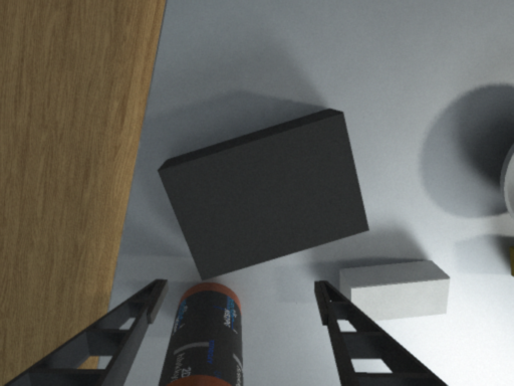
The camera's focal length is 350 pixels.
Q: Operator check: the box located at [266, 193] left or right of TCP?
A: Pretty sure it's right.
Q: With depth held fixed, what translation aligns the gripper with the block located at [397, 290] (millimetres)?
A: Just 138 millimetres right and 94 millimetres down.
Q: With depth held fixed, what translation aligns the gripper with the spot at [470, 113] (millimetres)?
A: Slide 200 millimetres right and 66 millimetres up.
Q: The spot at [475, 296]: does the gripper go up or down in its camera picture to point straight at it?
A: Should be down.
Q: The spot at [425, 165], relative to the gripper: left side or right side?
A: Looks like right.
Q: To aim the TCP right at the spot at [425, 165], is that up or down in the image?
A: Up, in its own frame.
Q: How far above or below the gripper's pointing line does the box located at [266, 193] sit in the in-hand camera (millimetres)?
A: Shift 6 millimetres up to line up.
